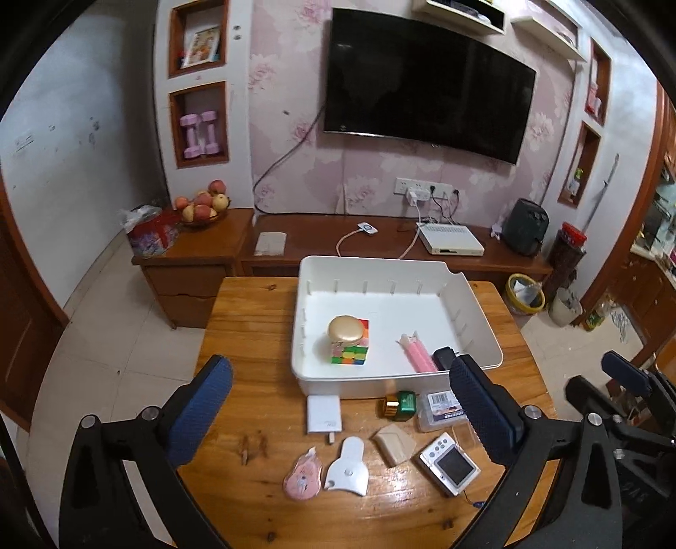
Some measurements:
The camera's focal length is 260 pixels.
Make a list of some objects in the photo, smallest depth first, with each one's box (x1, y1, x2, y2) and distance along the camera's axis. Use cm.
pink plastic package: [283, 447, 322, 501]; 24.7 cm
white plastic tool: [324, 437, 369, 496]; 26.0 cm
white handheld device: [419, 432, 480, 496]; 26.3 cm
beige plastic object: [373, 424, 416, 467]; 28.3 cm
white power adapter: [307, 395, 342, 444]; 31.5 cm
clear plastic box: [417, 390, 467, 432]; 31.5 cm
gold oval object: [327, 315, 364, 344]; 36.5 cm
rubik's cube: [331, 319, 369, 365]; 38.1 cm
white plastic bin: [292, 256, 503, 399]; 52.0 cm
white router: [420, 224, 485, 256]; 117.3 cm
white power adapter: [406, 187, 431, 207]; 122.3 cm

